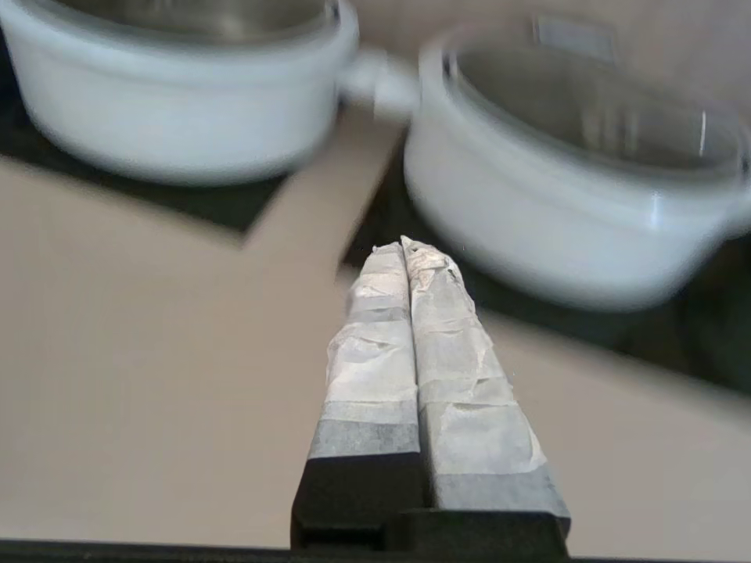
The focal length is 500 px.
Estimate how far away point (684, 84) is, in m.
0.607
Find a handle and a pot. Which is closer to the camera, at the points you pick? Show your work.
Handle: at (379, 80), depth ≈ 47.9 cm
Pot: at (184, 98), depth ≈ 39.8 cm
Comparison: 39.8 < 47.9
Closer to the camera: pot
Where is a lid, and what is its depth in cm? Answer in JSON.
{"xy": [562, 98], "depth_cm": 57.9}
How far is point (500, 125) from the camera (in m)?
0.393
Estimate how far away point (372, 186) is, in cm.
51.1
